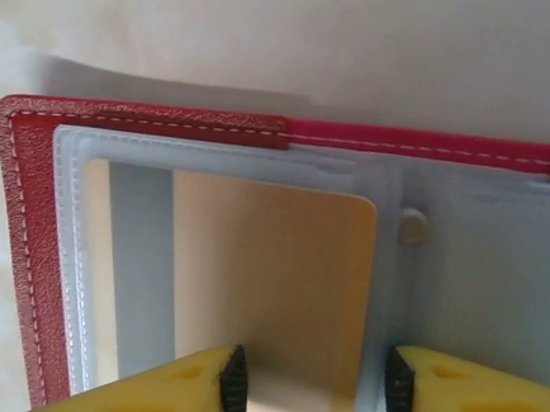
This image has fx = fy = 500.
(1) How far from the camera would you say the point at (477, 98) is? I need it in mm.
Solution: 76
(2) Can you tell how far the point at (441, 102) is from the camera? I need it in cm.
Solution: 7.8
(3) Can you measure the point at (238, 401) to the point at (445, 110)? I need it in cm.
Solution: 6.2
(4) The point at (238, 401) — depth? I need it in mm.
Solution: 91
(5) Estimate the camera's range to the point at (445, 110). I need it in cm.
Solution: 7.8
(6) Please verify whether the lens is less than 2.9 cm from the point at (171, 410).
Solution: No
